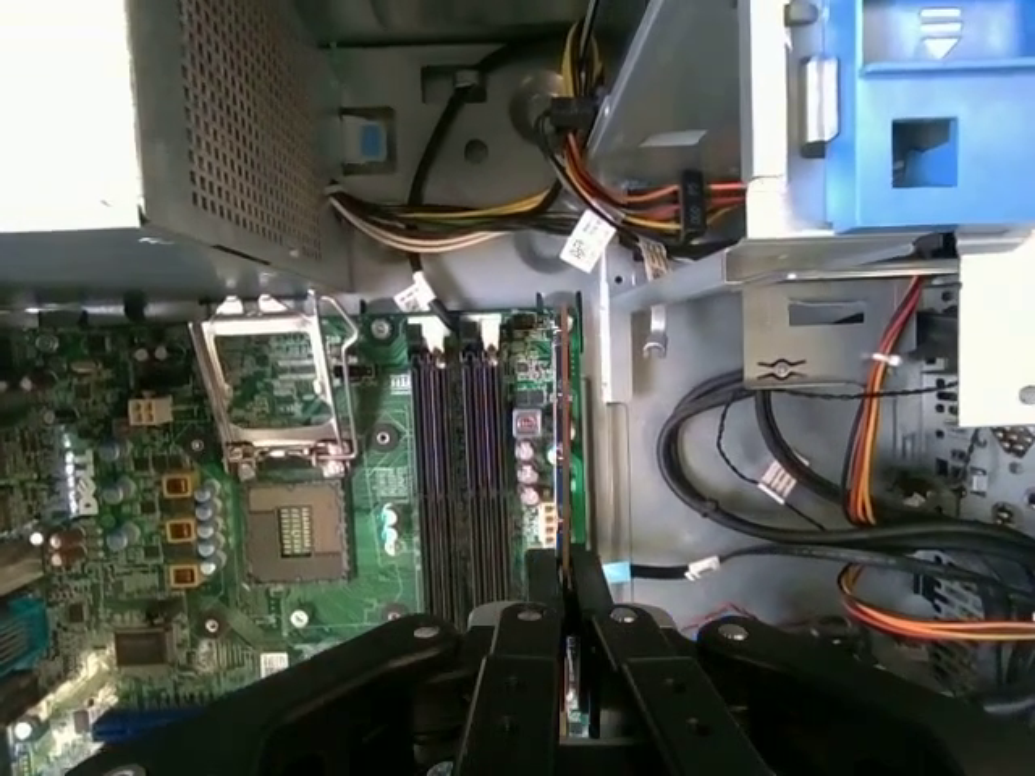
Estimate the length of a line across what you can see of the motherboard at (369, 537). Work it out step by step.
Actual span ≈ 22.6 cm
Edge pixels: (29, 552), (585, 528)
Span in pixels = √((585 - 29)² + (552 - 528)²) = 557 px
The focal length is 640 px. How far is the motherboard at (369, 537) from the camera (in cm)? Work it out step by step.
Distance from the camera = focal length × actual span / span in pixels = 640 × 22.6 / 557 = 26.0 cm
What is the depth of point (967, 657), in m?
0.24
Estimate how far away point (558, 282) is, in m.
0.26
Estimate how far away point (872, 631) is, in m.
0.26
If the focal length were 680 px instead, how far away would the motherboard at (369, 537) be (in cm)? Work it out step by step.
Distance from the camera = focal length × actual span / span in pixels = 680 × 22.6 / 557 = 27.6 cm
